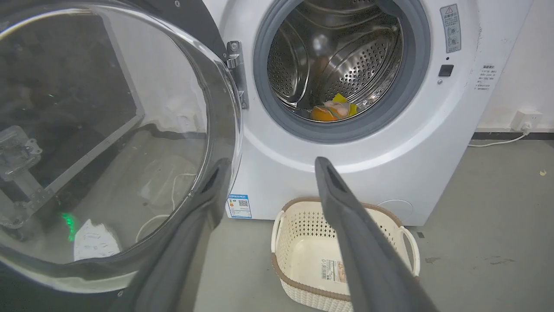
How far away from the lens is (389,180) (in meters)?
0.538

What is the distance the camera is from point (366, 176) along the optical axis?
1.759 feet

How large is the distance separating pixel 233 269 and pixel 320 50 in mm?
758

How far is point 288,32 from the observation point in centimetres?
71.4

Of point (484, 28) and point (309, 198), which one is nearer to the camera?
point (484, 28)

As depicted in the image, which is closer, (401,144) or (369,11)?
(401,144)

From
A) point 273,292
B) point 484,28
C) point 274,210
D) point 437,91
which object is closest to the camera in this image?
point 484,28

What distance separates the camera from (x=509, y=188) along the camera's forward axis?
0.754m

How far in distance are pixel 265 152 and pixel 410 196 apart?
40.6 centimetres

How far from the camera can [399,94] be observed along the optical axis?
44.1cm

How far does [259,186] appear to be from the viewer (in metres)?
0.599

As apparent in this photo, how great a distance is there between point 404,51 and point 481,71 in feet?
0.462

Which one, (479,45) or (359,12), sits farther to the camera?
(359,12)

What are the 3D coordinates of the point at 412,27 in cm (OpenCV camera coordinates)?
(23.9, -21.8, 36.1)

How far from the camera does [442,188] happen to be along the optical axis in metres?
0.535

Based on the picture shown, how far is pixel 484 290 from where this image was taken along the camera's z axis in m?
0.496

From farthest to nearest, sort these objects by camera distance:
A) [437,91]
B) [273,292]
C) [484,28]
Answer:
[273,292] > [437,91] > [484,28]

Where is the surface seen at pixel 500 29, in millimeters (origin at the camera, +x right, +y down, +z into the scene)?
(380, -206, 330)

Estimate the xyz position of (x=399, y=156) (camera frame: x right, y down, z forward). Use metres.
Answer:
(0.290, 0.013, 0.495)

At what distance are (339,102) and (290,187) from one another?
353mm

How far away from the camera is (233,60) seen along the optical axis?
406mm

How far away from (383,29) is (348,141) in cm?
40.4

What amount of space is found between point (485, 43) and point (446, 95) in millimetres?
108
